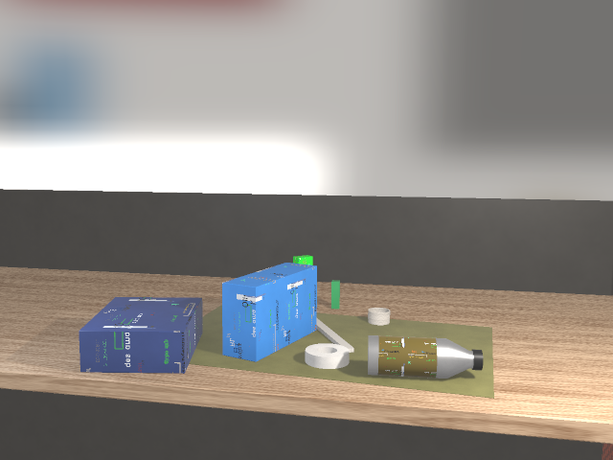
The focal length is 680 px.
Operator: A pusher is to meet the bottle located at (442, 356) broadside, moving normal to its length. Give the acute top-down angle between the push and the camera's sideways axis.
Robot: 85°.
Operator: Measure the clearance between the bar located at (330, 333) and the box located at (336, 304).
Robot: 9.3 centimeters.
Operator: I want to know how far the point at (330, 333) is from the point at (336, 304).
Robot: 20.5 centimeters.
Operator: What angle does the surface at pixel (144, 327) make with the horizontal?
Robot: 1°.
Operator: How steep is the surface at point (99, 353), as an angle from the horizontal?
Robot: 90°.
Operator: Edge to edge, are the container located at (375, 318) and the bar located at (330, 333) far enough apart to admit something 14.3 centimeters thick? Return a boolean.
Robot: False
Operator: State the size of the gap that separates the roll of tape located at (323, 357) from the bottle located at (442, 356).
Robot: 3.2 centimeters.
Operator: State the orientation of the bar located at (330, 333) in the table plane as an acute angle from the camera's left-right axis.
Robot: 72°.
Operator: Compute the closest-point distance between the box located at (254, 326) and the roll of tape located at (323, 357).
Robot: 6.0 centimeters.
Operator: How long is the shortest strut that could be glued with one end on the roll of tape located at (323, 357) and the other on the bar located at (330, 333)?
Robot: 2.0 centimeters.
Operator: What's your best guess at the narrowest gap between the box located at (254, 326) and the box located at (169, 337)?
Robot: 4.9 centimeters.
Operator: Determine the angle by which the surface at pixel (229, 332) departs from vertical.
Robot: 0°.
